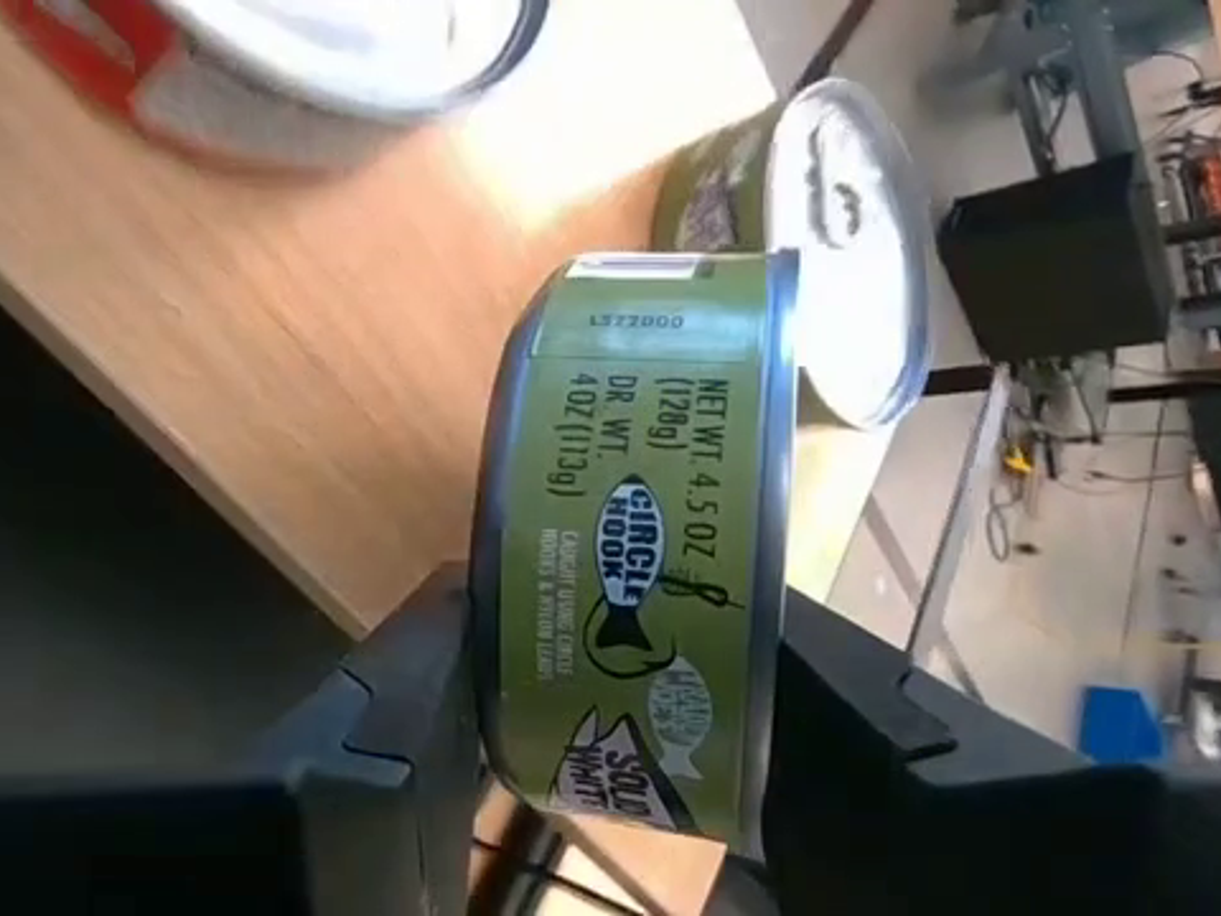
Actual length of the green-labelled tin seen at x=637, y=449, please. [inches]
Answer: 2.5 inches.
Estimate the camera's range to the lid seen at x=845, y=202. [inches]
Answer: 8.2 inches.
Width of the green-labelled tin seen at x=637, y=449 please. [inches]
Answer: 1.3 inches.
Give me the depth of the green-labelled tin seen at x=637, y=449. [inches]
Answer: 3.3 inches.
